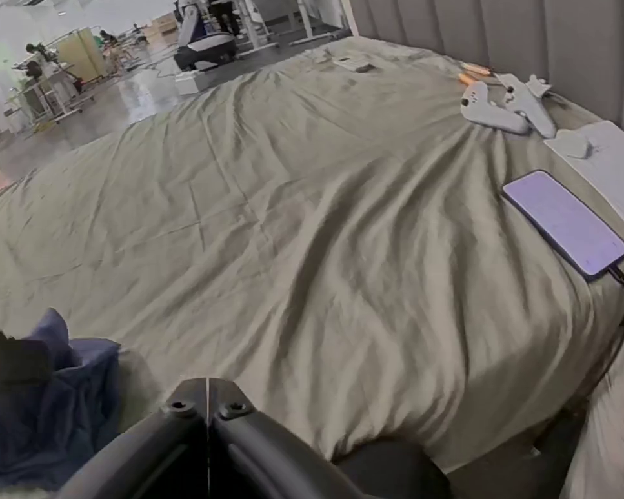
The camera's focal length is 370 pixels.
the spot at [360, 20] distance from lens (metres): 1.054
dist the spot at [286, 298] to the spot at [406, 76] (metres): 0.620
sensor-to-spot at [406, 76] distance (metres): 0.748
